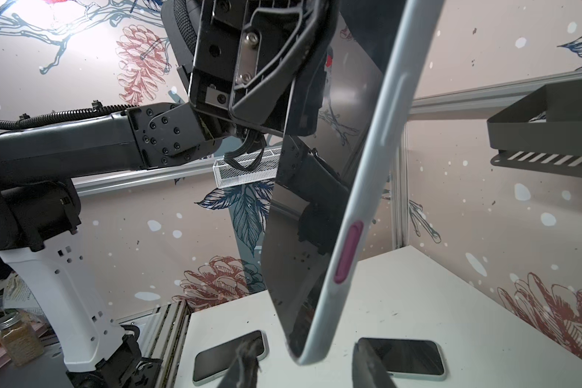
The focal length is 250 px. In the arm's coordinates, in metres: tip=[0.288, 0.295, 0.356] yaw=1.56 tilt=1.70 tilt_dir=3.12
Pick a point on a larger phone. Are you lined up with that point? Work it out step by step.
Larger phone: pixel (334, 166)
Where the gripper would land if lowered vertically: (303, 351)
Error right in the picture ≈ 0.018 m
Error up in the picture ≈ 0.010 m
Picture right, in the arm's axes = (cos(yaw), sin(yaw)) = (cos(1.56), sin(1.56)) = (0.011, 1.000)
Picture up, in the arm's axes = (-sin(yaw), cos(yaw)) = (-1.000, 0.011)
Move = error right × picture right + error up × picture up = 0.018 × (0.011, 1.000) + 0.010 × (-1.000, 0.011) = (-0.010, 0.018) m
Target = tip + move = (0.288, 0.295) + (-0.010, 0.018) = (0.278, 0.313) m
Distance to move = √((-0.010)² + 0.018²) = 0.021 m
Lined up (within 0.02 m)? 0.021 ≥ 0.02, so no
